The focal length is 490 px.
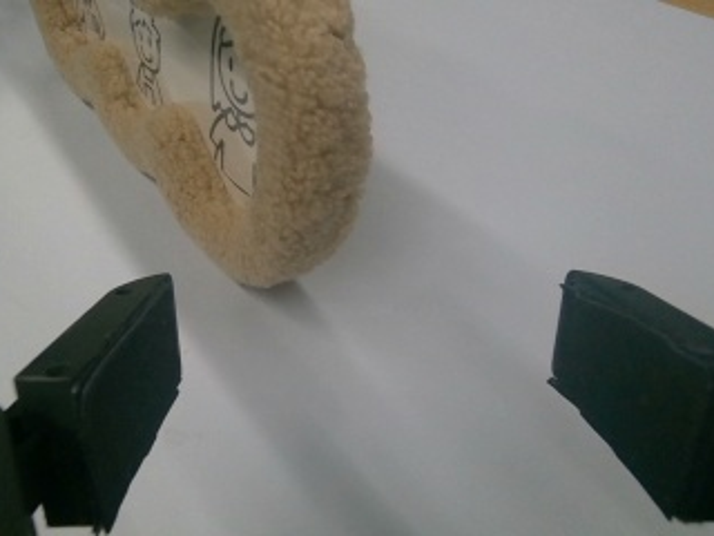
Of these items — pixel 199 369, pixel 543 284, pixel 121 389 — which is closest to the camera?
pixel 121 389

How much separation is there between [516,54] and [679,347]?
0.961ft

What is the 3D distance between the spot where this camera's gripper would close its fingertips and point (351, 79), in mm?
60

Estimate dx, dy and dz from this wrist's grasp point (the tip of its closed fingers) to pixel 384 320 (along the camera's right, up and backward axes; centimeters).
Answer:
(1.0, -1.5, -8.3)

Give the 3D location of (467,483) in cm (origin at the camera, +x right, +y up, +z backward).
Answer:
(3.5, -6.9, -15.8)

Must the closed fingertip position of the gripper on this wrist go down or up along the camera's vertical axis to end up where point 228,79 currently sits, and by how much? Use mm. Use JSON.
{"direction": "up", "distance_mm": 76}

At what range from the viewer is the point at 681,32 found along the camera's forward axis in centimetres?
33.5

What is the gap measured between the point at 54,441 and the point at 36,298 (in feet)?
0.56

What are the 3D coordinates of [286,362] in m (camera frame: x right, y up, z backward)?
(-0.027, -0.036, -0.183)

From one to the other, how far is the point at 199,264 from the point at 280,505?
0.353 feet

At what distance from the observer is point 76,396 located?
0.200 feet

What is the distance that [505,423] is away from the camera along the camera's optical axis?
0.17m

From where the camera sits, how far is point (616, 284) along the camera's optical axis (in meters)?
0.09

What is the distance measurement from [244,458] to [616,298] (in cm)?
12.6

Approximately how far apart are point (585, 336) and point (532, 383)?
0.318ft

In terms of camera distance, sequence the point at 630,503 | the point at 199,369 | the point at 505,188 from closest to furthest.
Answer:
the point at 630,503
the point at 199,369
the point at 505,188

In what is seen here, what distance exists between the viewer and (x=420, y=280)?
0.21 m

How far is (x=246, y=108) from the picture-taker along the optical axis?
17.1 centimetres

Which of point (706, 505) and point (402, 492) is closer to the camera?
point (706, 505)

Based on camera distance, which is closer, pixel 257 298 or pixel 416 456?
pixel 416 456

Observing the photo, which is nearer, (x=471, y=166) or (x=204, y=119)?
(x=204, y=119)

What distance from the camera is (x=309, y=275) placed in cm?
20.9

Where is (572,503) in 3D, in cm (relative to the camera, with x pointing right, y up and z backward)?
(6.7, -7.3, -15.5)

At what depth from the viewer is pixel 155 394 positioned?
84 millimetres

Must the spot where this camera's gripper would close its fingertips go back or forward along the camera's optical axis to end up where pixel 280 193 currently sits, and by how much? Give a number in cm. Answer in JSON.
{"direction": "forward", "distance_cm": 2.8}

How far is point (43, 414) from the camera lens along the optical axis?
0.202 ft

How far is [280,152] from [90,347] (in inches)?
3.19
